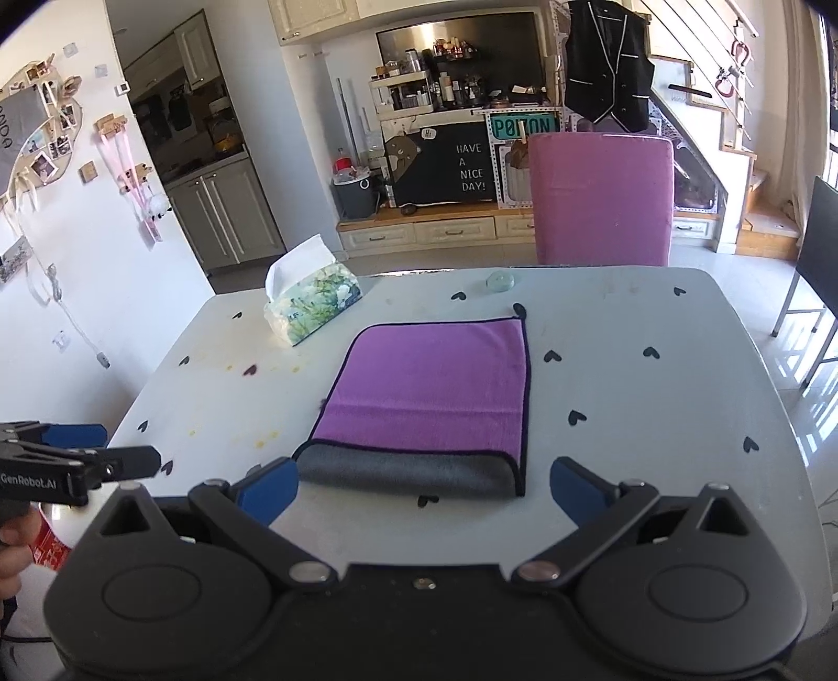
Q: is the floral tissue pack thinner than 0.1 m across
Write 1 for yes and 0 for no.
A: 0
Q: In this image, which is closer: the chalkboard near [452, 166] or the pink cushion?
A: the pink cushion
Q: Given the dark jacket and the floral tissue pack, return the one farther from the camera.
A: the dark jacket
